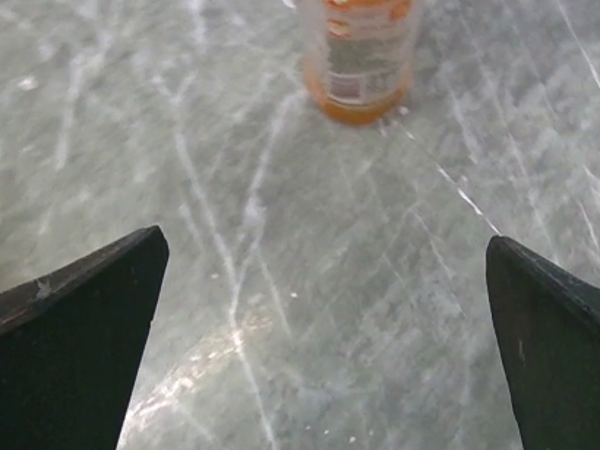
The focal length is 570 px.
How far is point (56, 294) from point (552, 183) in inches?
13.21

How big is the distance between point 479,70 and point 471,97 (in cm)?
2.1

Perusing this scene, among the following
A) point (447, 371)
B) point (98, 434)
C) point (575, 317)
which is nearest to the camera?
point (575, 317)

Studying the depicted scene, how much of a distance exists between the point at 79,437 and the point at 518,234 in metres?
0.306

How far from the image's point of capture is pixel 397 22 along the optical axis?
26.5cm

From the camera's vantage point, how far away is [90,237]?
0.373m

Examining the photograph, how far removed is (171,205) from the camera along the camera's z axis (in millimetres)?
375

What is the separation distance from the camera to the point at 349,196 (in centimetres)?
37.0

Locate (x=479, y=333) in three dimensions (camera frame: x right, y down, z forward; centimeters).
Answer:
(10.9, 6.6, 34.6)

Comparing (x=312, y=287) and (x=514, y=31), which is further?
(x=514, y=31)

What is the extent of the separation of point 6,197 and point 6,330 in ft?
1.077

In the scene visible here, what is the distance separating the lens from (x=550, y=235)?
357 mm

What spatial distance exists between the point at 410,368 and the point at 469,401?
39 mm

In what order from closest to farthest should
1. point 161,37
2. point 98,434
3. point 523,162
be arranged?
1. point 98,434
2. point 523,162
3. point 161,37

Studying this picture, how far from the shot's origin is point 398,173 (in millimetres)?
372

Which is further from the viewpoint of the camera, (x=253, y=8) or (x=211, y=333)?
(x=253, y=8)

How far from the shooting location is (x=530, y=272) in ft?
0.375

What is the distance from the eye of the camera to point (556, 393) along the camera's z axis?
0.103 meters

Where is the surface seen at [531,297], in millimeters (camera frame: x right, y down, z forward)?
(47, 15, 113)

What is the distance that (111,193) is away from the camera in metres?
0.379

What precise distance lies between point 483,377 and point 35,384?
294 mm

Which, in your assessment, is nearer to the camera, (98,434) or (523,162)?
(98,434)

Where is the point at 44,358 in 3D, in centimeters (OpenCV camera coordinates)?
(-4.2, 2.2, 10.0)
